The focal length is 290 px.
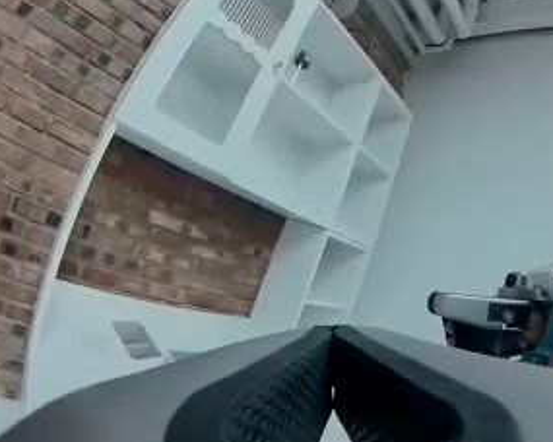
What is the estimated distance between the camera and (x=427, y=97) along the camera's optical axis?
1.506m

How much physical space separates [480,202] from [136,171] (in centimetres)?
139.4

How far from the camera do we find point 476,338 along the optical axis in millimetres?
283

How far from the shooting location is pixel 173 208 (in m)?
0.956

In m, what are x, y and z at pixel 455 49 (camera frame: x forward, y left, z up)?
(1.434, -1.097, 1.081)

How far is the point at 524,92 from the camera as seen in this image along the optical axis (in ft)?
3.506

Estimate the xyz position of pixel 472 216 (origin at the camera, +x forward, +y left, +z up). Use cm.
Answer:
(116.9, -89.9, 0.7)

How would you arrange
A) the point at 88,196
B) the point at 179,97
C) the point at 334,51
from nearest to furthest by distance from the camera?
the point at 179,97, the point at 88,196, the point at 334,51

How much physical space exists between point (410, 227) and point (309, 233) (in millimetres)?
674

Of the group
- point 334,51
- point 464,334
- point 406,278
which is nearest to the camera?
point 464,334

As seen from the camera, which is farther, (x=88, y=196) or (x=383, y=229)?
(x=383, y=229)

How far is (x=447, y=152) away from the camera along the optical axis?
4.389ft

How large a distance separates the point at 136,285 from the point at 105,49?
0.720 meters

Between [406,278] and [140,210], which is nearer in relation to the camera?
[140,210]

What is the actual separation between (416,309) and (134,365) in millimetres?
1162

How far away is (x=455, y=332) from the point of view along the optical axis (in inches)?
11.72

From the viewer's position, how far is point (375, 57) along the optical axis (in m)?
1.428

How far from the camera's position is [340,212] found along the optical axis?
123.8cm

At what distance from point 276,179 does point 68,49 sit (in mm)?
773

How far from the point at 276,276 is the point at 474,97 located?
1.391 metres

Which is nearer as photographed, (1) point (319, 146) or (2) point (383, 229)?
(1) point (319, 146)

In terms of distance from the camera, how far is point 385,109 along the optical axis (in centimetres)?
117.0

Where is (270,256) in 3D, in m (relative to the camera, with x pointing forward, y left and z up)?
(1.227, 0.026, -0.149)
